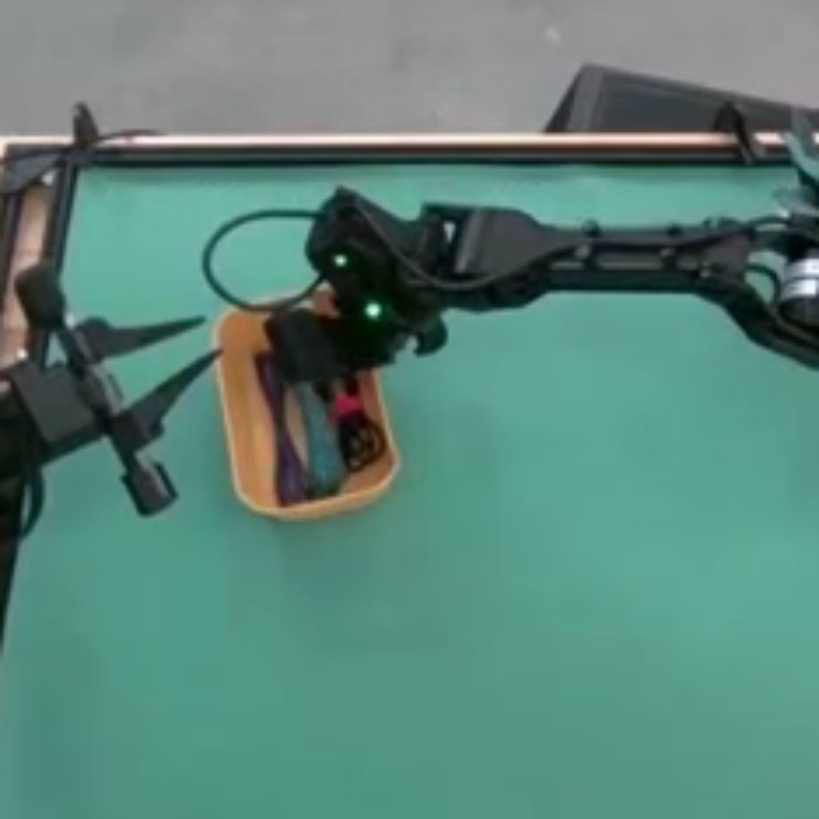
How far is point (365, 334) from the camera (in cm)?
93.0
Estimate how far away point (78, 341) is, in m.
0.762
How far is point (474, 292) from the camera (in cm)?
83.0
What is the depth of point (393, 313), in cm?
90.7
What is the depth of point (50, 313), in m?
0.740
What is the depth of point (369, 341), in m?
0.934
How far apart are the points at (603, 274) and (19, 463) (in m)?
0.423
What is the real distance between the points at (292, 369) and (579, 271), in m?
0.245
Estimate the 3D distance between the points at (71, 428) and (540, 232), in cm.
35.6
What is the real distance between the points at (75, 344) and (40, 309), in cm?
3.9
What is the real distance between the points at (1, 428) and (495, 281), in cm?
35.7
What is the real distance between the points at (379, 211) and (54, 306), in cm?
24.1
